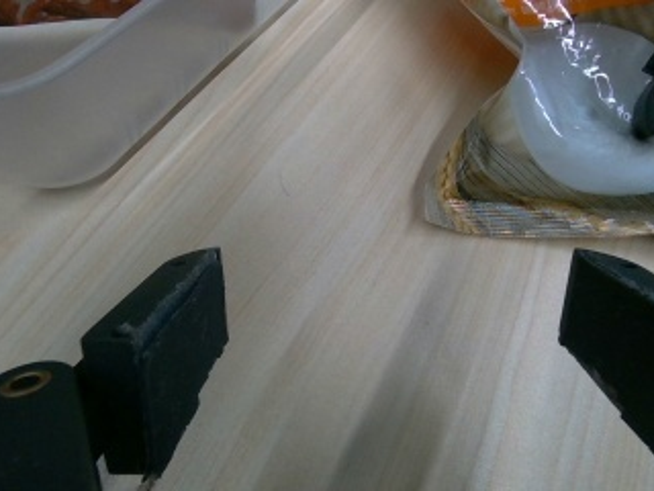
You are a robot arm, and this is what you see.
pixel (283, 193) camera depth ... 16cm
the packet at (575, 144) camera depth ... 14cm
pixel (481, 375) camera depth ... 14cm
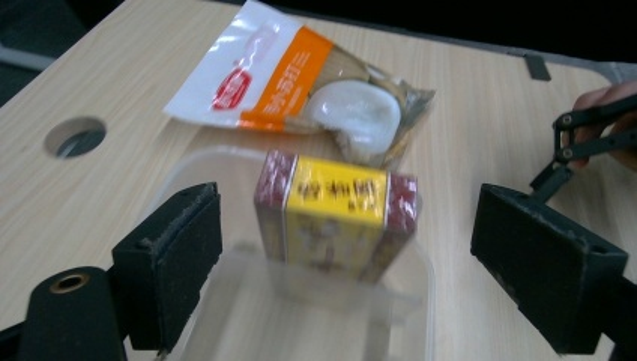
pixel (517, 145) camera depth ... 31cm
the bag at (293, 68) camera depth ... 30cm
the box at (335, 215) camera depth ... 12cm
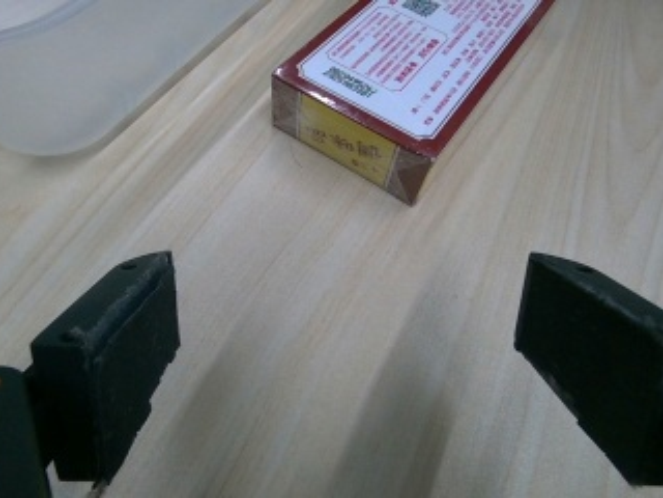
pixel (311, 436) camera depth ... 11cm
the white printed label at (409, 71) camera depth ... 15cm
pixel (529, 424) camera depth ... 12cm
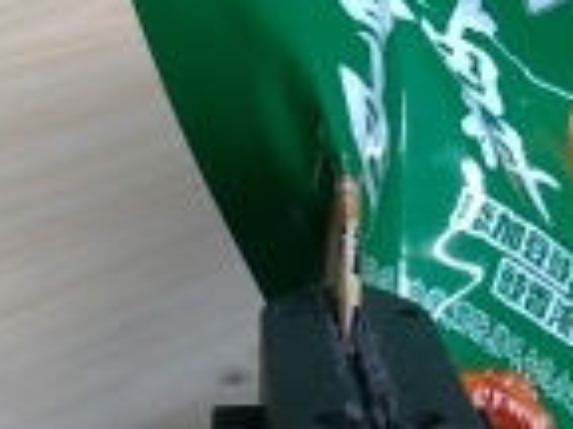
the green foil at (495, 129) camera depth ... 16cm
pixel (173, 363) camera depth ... 21cm
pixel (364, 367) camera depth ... 9cm
